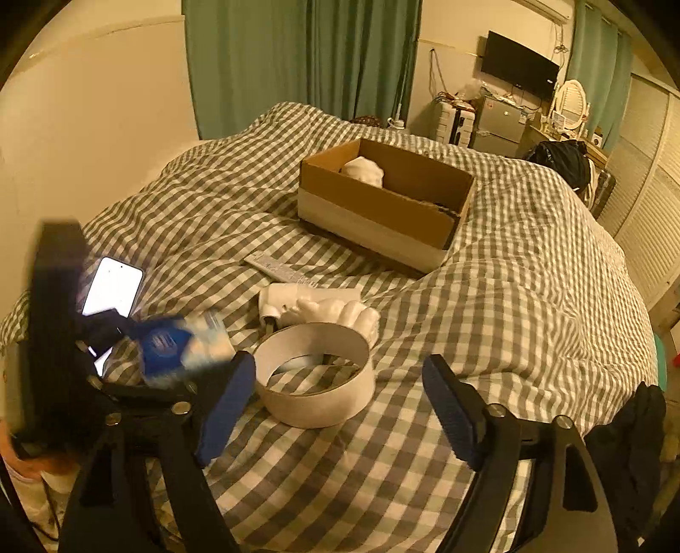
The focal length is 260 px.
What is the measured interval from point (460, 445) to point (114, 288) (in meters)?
0.364

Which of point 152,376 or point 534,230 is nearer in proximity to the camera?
point 152,376

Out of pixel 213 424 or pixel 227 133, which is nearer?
pixel 213 424

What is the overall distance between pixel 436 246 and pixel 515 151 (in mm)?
2095

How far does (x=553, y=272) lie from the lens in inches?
11.39

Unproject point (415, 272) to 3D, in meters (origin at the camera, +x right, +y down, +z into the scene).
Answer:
(0.098, -0.019, 0.330)

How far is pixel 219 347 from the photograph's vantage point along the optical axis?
160mm

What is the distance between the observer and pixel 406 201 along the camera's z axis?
0.919 feet

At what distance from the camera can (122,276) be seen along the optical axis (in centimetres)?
24.9

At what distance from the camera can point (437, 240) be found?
0.292 m

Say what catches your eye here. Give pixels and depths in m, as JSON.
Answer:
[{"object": "phone", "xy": [113, 292], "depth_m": 0.235}, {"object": "tissue pack", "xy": [179, 347], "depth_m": 0.145}]

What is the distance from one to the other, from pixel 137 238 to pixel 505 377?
0.429 meters

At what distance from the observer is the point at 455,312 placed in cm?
21.6

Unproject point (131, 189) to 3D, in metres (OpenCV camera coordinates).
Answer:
(-0.615, -0.287, 0.556)

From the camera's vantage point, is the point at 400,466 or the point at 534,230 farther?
the point at 534,230

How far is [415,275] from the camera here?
0.325 meters

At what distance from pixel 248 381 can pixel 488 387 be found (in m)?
0.153

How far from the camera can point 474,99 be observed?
1.479m
